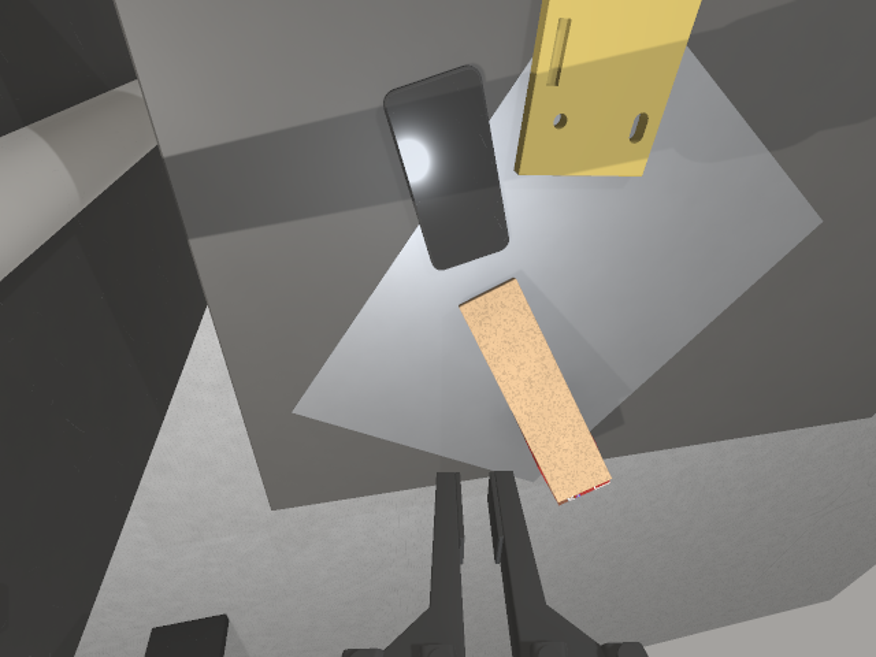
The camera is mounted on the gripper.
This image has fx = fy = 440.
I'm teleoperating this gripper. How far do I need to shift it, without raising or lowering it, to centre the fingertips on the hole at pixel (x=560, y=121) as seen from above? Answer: Around 0.152m
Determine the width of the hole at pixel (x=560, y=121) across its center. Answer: Around 0.012m
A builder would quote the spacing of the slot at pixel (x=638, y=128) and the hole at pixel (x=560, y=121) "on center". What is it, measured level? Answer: Around 0.072m
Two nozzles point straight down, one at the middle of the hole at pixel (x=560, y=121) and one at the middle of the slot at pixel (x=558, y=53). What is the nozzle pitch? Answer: Around 0.047m
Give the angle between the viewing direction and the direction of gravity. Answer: Around 38°
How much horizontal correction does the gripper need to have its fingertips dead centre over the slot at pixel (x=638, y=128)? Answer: Around 0.222m
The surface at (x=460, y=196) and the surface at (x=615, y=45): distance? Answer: Around 0.156m
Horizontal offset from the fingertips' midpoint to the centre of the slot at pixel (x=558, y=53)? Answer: Around 0.160m
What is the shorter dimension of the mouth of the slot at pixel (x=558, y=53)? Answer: Around 0.010m
